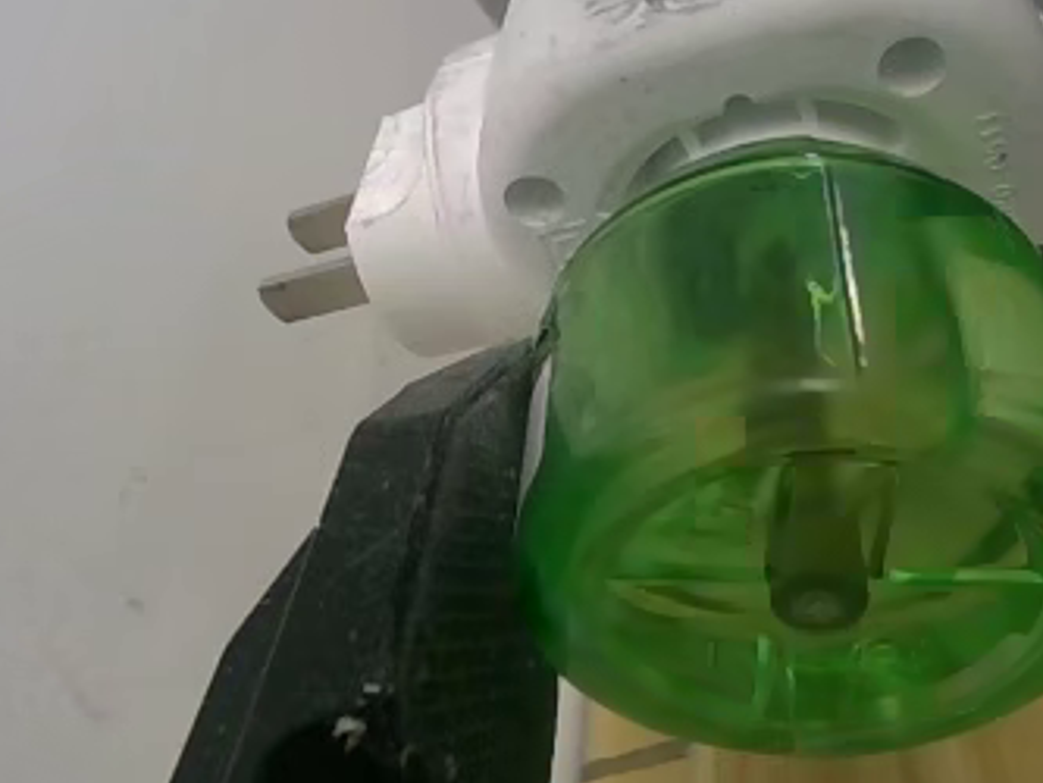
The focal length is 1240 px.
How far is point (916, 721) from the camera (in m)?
0.088
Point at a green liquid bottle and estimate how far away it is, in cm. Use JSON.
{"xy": [825, 508], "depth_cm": 7.9}
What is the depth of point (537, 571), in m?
0.080
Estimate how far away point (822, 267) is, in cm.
8.2
